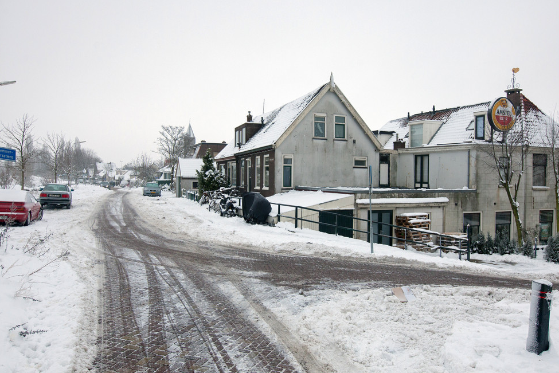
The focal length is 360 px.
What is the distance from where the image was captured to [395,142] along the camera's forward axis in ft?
86.7

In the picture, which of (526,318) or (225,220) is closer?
(526,318)

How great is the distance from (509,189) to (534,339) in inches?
833

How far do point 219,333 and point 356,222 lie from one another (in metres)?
13.0

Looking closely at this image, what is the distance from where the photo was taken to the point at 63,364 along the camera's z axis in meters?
4.24

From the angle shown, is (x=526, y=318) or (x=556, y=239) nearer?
(x=526, y=318)

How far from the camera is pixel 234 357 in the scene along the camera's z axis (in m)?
4.59

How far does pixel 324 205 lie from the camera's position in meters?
16.6

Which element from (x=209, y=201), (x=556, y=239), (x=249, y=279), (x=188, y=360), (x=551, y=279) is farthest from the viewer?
(x=209, y=201)

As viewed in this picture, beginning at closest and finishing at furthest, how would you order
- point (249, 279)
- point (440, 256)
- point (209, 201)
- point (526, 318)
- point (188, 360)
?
point (188, 360) → point (526, 318) → point (249, 279) → point (440, 256) → point (209, 201)

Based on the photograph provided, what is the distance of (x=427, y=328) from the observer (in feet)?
17.7

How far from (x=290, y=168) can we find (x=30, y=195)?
44.1 ft

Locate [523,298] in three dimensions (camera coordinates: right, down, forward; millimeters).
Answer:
(4529, 2087, 6778)

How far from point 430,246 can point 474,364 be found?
13401mm

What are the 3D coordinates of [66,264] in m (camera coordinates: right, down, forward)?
(-5.16, 1.88, 8.87)

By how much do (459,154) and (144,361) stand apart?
880 inches

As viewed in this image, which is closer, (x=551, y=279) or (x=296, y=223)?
(x=551, y=279)

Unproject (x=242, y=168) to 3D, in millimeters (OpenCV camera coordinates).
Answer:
(-2822, -1372, 27967)

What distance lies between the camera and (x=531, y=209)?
22877mm

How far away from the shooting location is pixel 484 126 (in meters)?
22.1

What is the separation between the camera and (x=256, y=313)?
614 cm

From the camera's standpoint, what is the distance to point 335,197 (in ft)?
56.5

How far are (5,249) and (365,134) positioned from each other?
67.5 feet
